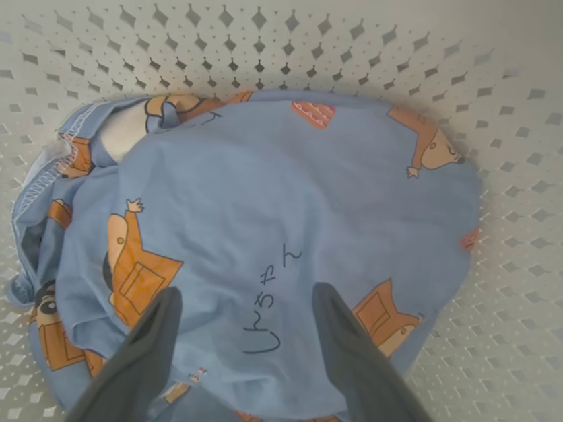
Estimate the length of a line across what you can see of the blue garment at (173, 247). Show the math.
True span: about 22.3 cm
Opposite edges: (14, 226), (458, 287)
Apparent span = sqrt((458 - 14)^2 + (287 - 226)^2) = 448 px
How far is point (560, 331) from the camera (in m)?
0.125
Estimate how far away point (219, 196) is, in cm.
13.6
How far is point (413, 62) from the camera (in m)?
0.128
